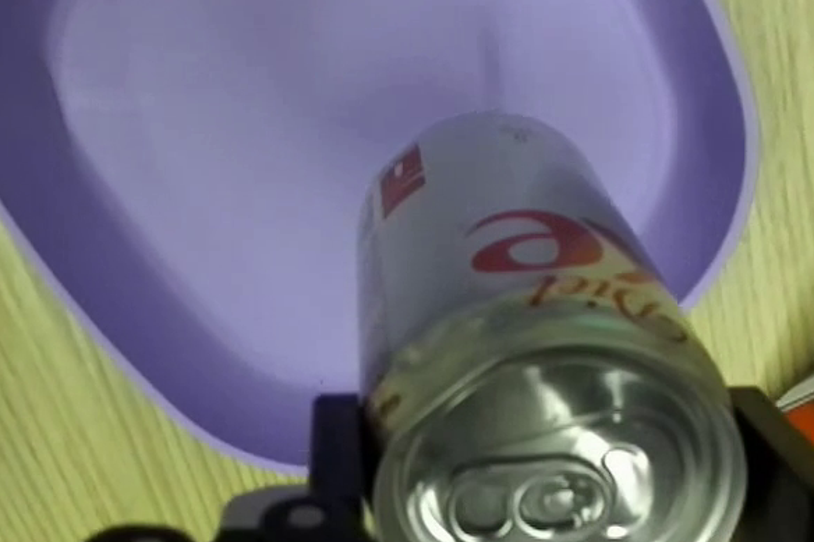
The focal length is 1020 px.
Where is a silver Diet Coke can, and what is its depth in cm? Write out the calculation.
Location: (562, 457)
Edge pixels: (363, 387), (708, 358)
Apparent span = √((708 - 363)² + (387 - 358)²) = 346 px
True span ≈ 5.2 cm
Distance from the camera = focal length · true span / apparent span = 1020 · 5.2 / 346 = 15.3 cm
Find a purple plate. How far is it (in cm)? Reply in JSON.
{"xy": [247, 7], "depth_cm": 27.3}
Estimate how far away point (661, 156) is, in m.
0.28
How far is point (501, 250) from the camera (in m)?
0.17
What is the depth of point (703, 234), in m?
0.27
